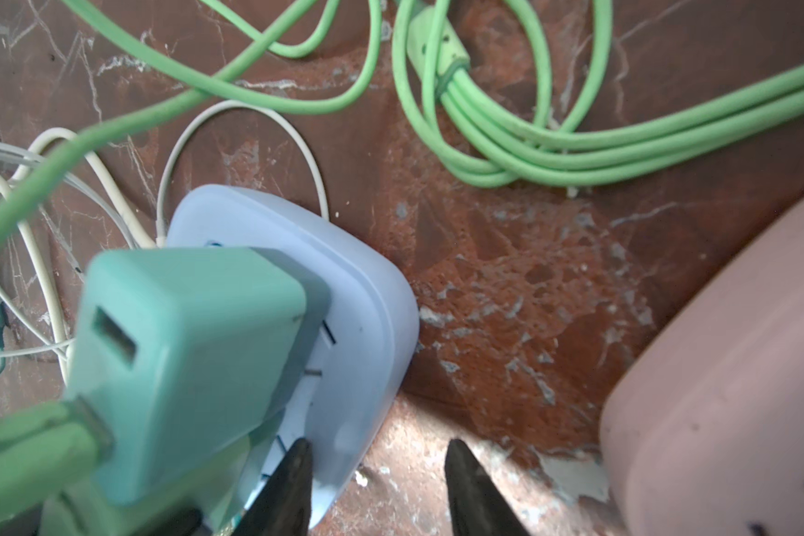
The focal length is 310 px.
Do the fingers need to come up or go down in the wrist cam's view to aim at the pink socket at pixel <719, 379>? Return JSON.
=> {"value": "up"}
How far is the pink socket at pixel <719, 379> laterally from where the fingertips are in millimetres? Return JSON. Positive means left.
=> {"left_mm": -63}
